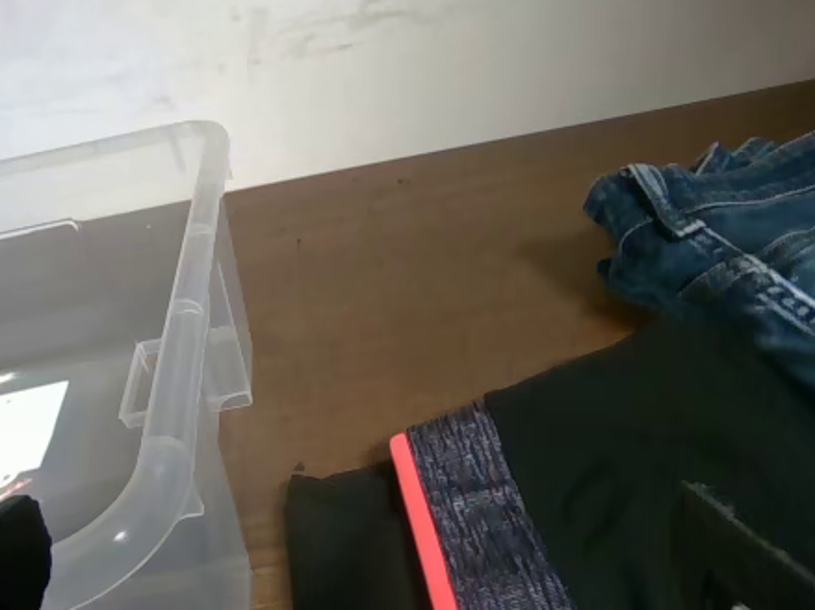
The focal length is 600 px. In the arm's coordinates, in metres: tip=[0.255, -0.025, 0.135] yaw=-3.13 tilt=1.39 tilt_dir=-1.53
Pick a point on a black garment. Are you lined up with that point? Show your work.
Black garment: at (669, 410)
Spot straight below the gripper: below the image
Offset right in the image ≈ 0.117 m
Offset up in the image ≈ 0.114 m
Image right, in the arm's axes = (cos(yaw), sin(yaw)) = (cos(-3.13), sin(-3.13)) = (-1.000, -0.012)
Image up, in the arm's axes = (-sin(yaw), cos(yaw)) = (0.012, -1.000)
Move = offset right × image right + offset up × image up = 0.117 × (-1.000, -0.012) + 0.114 × (0.012, -1.000) = (-0.116, -0.115) m
Goal = tip + move = (0.255, -0.025) + (-0.116, -0.115) = (0.139, -0.140) m
Distance to move = √((-0.116)² + (-0.115)²) = 0.163 m
Lined up (within 0.02 m)? 0.163 ≥ 0.02, so no
